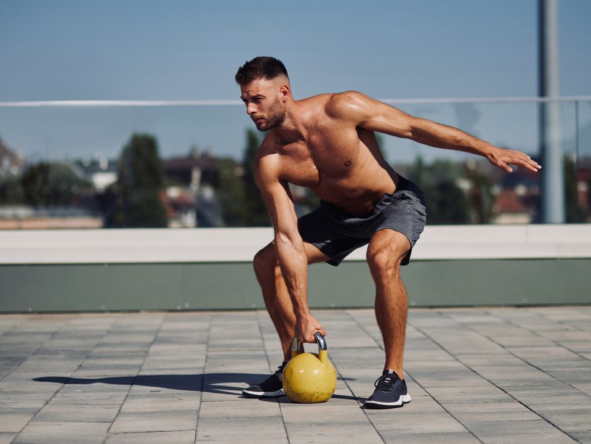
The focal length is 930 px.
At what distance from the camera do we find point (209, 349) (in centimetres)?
650

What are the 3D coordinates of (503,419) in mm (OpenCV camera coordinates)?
(928, 879, 4132)

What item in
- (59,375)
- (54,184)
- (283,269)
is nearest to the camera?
(283,269)

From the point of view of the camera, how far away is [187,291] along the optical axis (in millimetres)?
8522

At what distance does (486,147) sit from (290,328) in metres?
1.41

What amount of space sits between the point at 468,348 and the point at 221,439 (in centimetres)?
289

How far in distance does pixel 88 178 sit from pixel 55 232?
58 cm

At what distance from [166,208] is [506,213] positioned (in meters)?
3.24

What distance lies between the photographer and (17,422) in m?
4.24

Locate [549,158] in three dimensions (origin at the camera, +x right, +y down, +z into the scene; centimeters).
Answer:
(241, -61, 878)

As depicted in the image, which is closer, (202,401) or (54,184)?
(202,401)

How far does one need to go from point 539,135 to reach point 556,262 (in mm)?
1214

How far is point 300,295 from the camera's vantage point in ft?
14.8

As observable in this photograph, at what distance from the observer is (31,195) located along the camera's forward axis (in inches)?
346

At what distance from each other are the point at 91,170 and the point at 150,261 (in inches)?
43.2

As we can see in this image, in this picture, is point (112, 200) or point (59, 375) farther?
point (112, 200)

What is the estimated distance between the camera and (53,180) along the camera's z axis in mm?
8775

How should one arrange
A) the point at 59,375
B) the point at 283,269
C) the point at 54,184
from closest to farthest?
the point at 283,269, the point at 59,375, the point at 54,184

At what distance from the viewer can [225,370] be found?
5642mm

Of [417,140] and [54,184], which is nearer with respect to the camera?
[417,140]

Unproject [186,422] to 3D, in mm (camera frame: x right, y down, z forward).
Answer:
(-487, 899, 4194)

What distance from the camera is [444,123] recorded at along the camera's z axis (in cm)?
893

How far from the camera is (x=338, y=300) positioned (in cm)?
856
